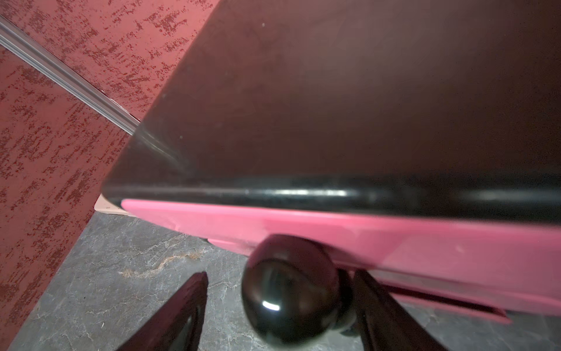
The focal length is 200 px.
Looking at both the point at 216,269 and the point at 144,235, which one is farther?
the point at 144,235

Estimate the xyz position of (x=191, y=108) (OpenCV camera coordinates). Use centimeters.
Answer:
(-3.4, -2.4, 8.0)

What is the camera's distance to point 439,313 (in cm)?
15.1

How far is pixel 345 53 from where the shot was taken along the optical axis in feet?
0.19

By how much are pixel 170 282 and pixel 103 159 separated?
1.478ft

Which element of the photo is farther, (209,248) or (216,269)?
(209,248)

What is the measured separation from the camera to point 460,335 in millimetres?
143

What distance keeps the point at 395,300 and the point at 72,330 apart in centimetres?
47.4

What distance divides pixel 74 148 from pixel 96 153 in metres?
0.04

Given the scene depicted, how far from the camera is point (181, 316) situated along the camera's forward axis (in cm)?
7.3

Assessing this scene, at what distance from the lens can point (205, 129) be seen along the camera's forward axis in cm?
6.8

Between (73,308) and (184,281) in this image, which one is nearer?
(184,281)

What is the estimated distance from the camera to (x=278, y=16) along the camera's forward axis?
8.8cm

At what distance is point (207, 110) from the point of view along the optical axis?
7.4 cm

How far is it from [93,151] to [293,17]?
2.151ft

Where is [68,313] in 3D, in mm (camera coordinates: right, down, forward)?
(-352, 225, 333)

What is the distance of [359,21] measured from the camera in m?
0.06
